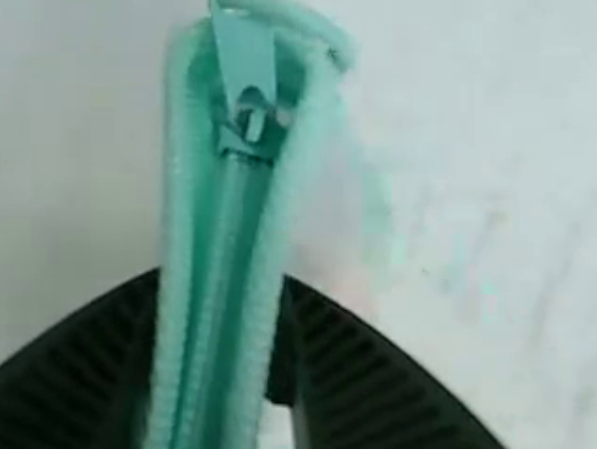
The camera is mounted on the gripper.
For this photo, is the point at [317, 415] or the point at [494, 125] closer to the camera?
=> The point at [317, 415] sits closer.
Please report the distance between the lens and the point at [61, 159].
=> Roughly 324 millimeters.
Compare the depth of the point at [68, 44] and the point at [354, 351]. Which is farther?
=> The point at [68, 44], by depth.
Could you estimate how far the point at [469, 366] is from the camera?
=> The point at [469, 366] sits about 303 millimeters away.
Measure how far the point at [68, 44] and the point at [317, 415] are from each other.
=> Around 261 millimeters.
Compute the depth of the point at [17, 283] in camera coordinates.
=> Close to 319 millimeters.
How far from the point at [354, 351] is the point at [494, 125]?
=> My estimate is 213 millimeters.
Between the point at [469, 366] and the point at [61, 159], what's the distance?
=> About 169 millimeters.
